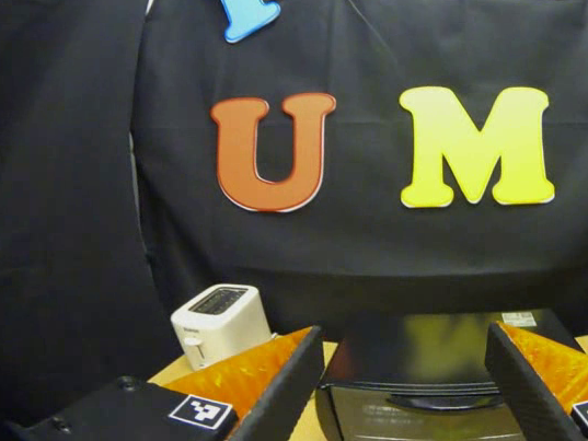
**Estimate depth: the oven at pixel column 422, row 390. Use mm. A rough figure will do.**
299

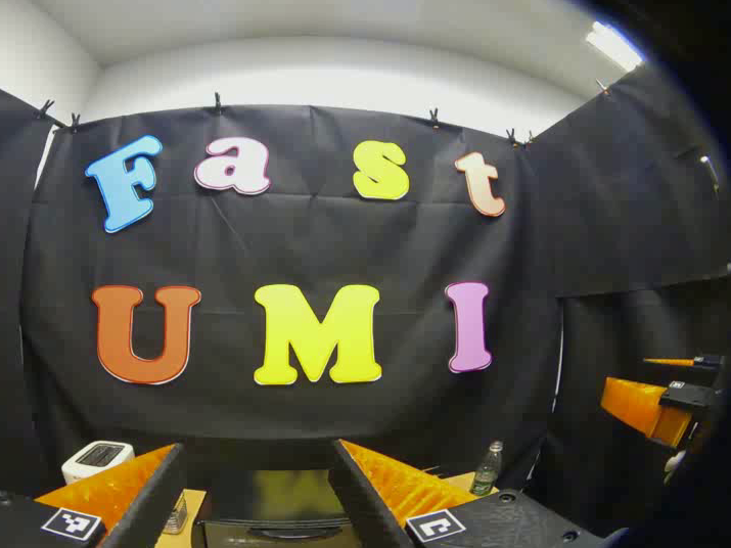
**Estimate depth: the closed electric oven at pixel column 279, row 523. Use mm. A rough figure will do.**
298

